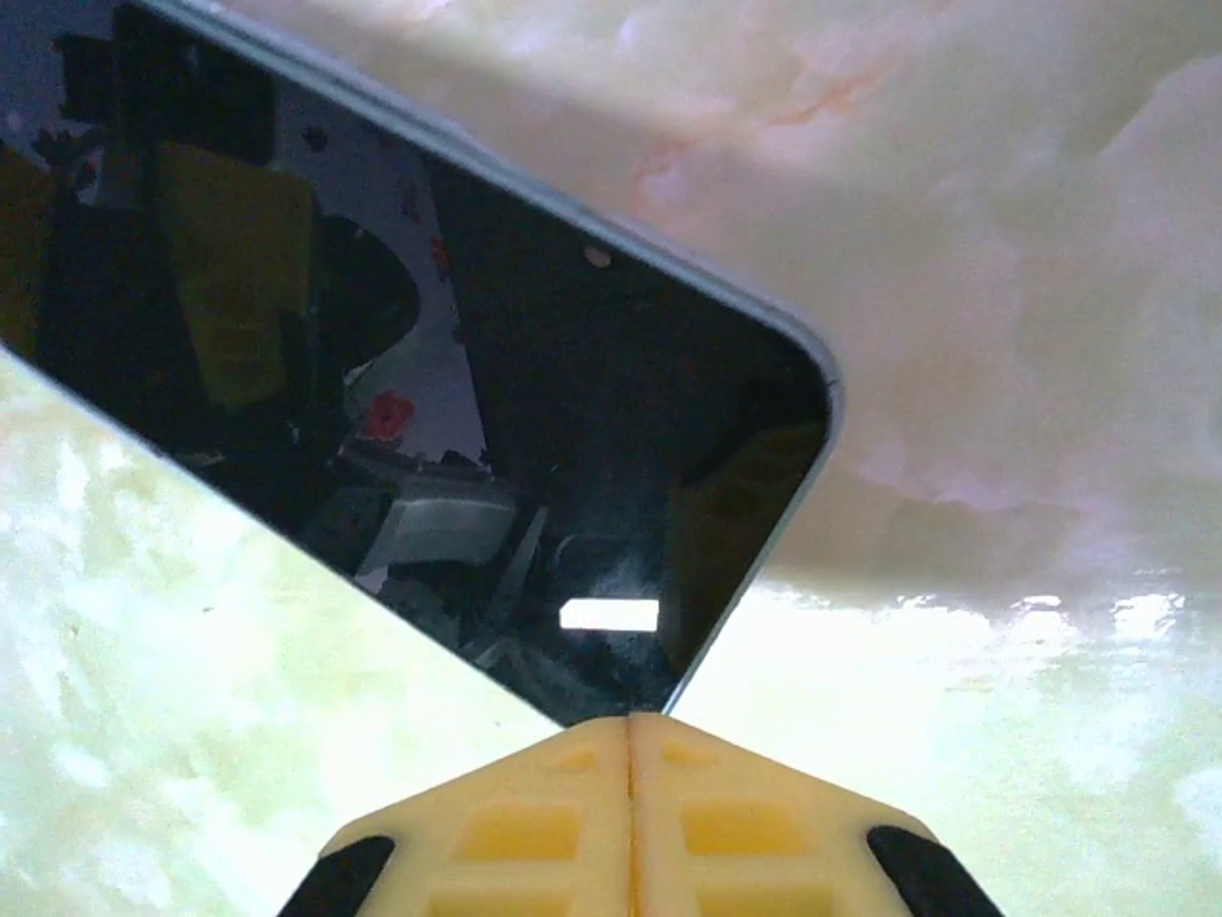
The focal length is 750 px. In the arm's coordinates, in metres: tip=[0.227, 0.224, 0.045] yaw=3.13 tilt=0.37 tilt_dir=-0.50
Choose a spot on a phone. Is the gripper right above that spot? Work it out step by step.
Phone: at (489, 400)
Spot straight below the gripper: (675, 663)
Offset right in the image ≈ -0.026 m
Offset up in the image ≈ 0.041 m
Image right, in the arm's axes = (cos(yaw), sin(yaw)) = (cos(3.13), sin(3.13)) = (-1.000, 0.012)
Image up, in the arm's axes = (-sin(yaw), cos(yaw)) = (-0.012, -1.000)
Move = offset right × image right + offset up × image up = -0.026 × (-1.000, 0.012) + 0.041 × (-0.012, -1.000) = (0.026, -0.041) m
Target = tip + move = (0.227, 0.224) + (0.026, -0.041) = (0.253, 0.183) m
Length of the move = √(0.026² + (-0.041)²) = 0.049 m
Lined up (within 0.02 m)? 0.049 ≥ 0.02, so no
